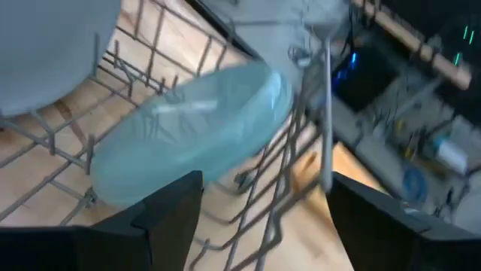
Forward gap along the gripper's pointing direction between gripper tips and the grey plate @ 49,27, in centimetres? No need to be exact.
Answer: Approx. 15 cm.
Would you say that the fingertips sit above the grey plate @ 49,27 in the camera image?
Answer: No.
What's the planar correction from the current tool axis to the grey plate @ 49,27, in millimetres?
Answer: Left by 189 mm, up by 72 mm.
